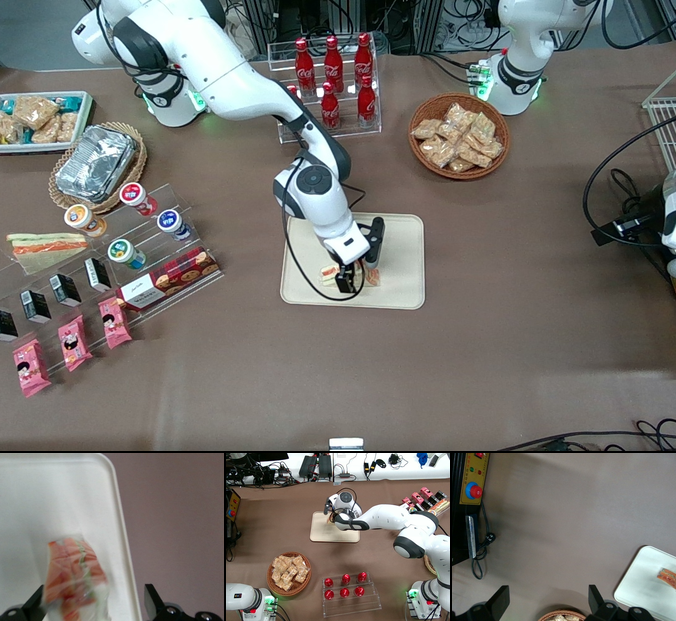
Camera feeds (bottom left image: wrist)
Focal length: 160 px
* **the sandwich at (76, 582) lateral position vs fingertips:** 0.7 inches left
